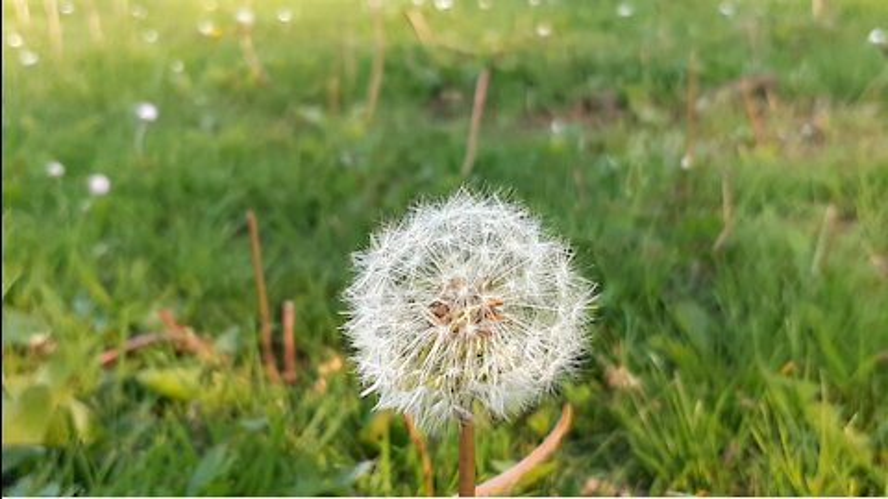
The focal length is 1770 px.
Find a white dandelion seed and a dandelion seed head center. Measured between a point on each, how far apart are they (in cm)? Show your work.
White dandelion seed: at (465, 311), depth ≈ 31.4 cm
Dandelion seed head center: at (467, 309), depth ≈ 31.4 cm
Gap in the image plane ≈ 0.0 cm
Depth gap = 31.4 − 31.4 = 0.0 cm
Straight-line distance = √(gap in the image plane² + depth gap²) = √(0.0² + 0.0²) = 0.0 cm
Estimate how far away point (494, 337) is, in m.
0.317
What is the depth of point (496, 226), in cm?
33.8
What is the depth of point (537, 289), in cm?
33.1
